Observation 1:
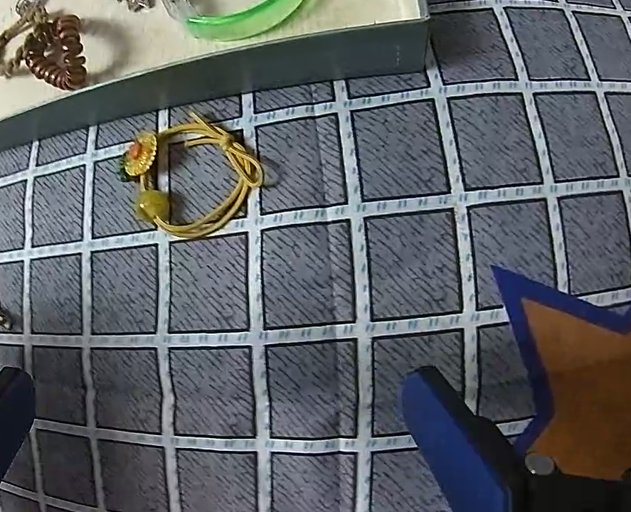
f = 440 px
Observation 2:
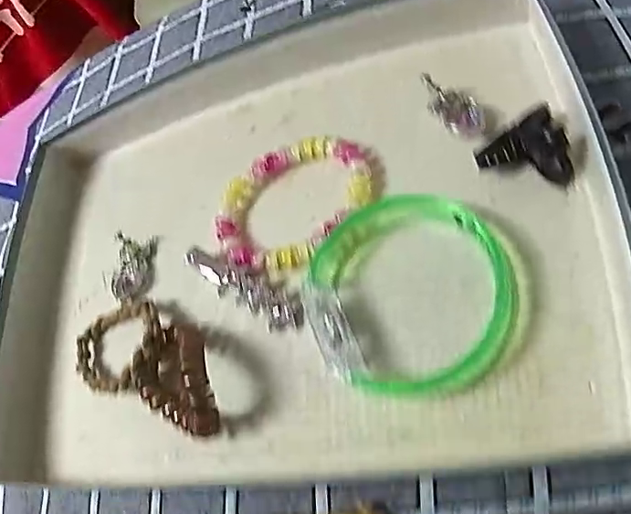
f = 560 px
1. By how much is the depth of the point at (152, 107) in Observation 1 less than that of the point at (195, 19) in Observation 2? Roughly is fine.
198 millimeters
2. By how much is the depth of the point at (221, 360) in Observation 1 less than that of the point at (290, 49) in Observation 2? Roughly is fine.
113 millimeters
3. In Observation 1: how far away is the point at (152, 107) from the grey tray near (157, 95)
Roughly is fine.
12 millimeters
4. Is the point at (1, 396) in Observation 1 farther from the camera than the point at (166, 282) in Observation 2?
no
